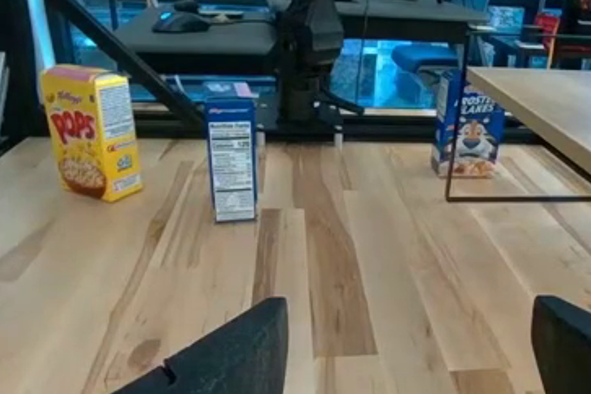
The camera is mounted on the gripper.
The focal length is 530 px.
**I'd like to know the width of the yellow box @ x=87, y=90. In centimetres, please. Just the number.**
8.4

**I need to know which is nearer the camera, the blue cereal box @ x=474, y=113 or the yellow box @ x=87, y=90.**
yellow box

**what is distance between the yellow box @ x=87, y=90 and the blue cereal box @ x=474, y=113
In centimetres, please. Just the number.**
40.8

